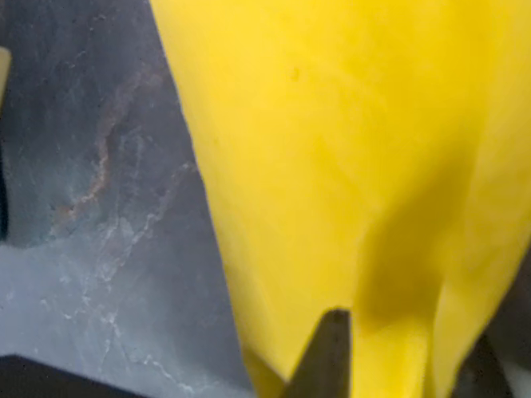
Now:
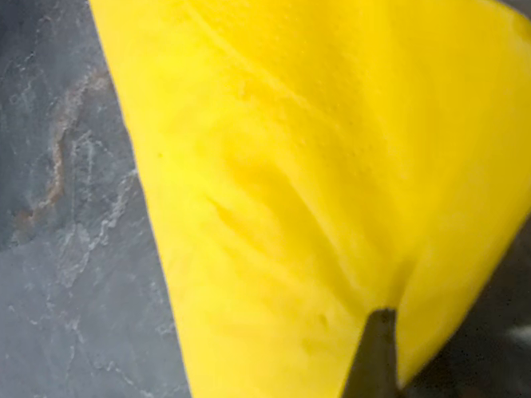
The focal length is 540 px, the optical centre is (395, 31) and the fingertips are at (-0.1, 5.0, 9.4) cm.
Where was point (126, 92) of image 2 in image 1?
[183, 83]
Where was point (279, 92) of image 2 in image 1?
[329, 72]
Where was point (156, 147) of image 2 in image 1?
[212, 134]
